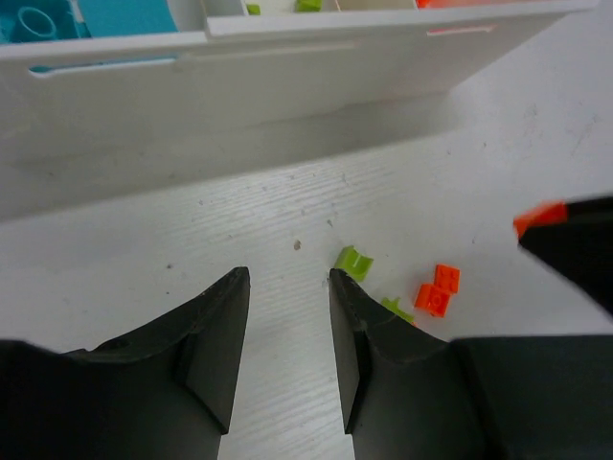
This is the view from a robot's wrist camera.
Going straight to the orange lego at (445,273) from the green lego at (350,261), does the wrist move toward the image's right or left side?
right
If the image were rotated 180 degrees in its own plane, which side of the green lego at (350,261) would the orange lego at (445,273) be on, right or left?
left
